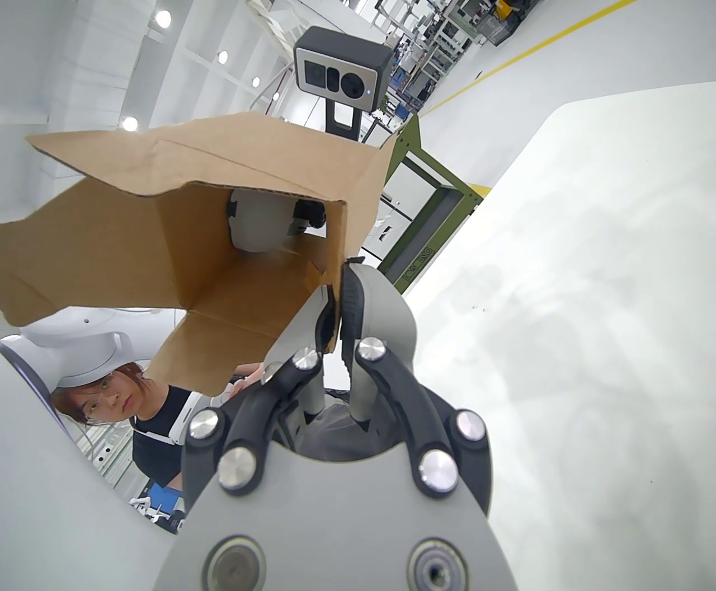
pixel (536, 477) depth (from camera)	217mm
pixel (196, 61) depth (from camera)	4235mm
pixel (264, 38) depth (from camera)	5176mm
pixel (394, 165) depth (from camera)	911mm
